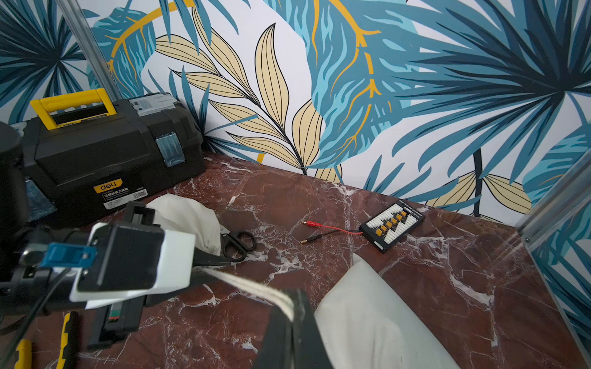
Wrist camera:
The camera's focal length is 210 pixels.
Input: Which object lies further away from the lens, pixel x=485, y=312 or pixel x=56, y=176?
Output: The farther one is pixel x=56, y=176.
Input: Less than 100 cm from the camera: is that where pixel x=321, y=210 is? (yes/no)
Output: Yes.
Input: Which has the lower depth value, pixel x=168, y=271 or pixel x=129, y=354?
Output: That's pixel x=168, y=271.
